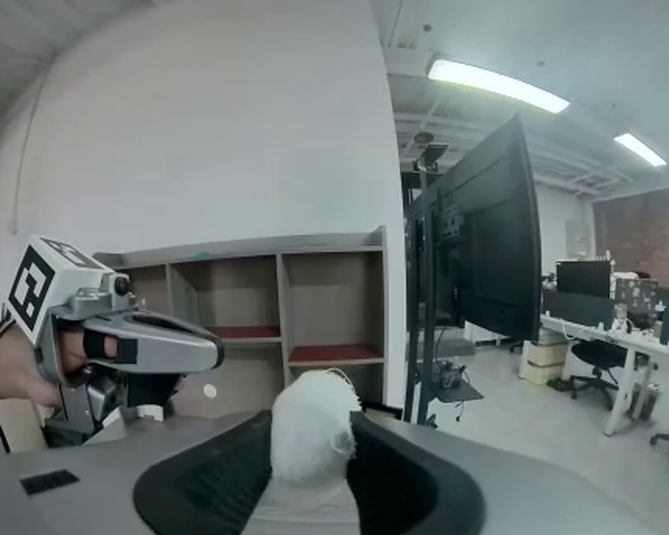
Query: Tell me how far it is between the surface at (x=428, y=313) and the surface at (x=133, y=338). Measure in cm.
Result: 114.2 cm
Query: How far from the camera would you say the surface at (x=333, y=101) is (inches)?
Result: 27.6 in
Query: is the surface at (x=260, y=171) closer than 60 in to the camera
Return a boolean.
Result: true
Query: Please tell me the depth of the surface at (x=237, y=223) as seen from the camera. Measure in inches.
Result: 26.7 in
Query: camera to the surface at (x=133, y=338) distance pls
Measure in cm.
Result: 12.5 cm
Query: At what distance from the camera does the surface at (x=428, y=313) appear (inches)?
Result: 42.7 in
